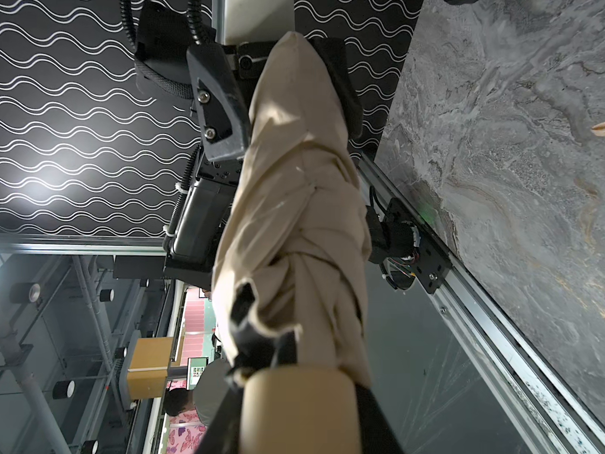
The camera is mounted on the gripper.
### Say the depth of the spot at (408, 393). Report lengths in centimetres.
approximately 57.1 centimetres

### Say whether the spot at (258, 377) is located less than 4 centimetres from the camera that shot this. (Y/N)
N

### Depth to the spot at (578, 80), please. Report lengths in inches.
approximately 11.9 inches

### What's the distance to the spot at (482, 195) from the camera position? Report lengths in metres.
approximately 0.416 metres

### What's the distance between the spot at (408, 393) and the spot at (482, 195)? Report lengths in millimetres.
approximately 376 millimetres

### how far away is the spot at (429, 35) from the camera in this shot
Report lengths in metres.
approximately 0.529 metres

